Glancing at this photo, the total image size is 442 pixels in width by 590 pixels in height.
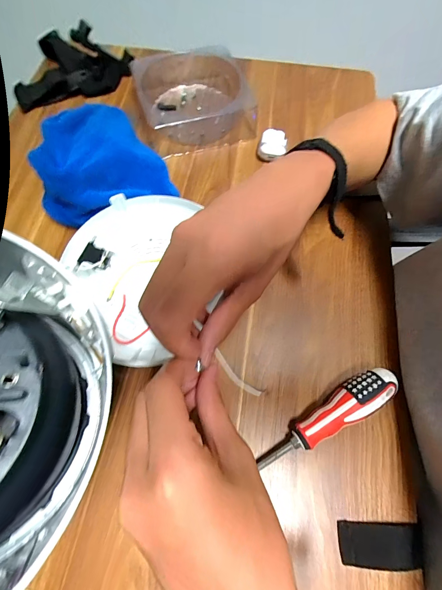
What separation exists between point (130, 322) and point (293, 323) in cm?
18.9

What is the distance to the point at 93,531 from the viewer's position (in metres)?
0.250

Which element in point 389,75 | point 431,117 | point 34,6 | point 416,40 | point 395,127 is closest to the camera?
point 431,117

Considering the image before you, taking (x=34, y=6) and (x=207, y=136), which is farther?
(x=34, y=6)

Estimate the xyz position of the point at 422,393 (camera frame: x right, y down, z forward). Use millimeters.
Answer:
(194, 95, 275)

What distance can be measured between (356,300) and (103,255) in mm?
310

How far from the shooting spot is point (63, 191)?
0.326 m

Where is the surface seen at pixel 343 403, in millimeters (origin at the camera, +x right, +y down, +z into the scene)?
(119, 104, 276)

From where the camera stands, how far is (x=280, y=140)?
1.381 ft

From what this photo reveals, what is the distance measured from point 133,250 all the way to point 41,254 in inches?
7.14

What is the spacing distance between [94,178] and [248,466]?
329 millimetres

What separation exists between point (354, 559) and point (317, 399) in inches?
5.24

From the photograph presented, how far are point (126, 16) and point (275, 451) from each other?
2.336ft

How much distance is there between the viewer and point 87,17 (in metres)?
0.537

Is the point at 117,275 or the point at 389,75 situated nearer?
the point at 117,275

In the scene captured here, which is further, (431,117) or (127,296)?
(127,296)

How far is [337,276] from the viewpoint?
1.184 feet

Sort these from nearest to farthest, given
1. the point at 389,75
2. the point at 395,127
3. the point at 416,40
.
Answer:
1. the point at 395,127
2. the point at 416,40
3. the point at 389,75

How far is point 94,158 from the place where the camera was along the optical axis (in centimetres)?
32.7

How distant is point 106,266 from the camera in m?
0.343

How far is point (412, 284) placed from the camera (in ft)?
1.024

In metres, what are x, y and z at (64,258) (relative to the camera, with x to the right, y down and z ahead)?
(-0.180, -0.042, 0.329)

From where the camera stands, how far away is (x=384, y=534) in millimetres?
258
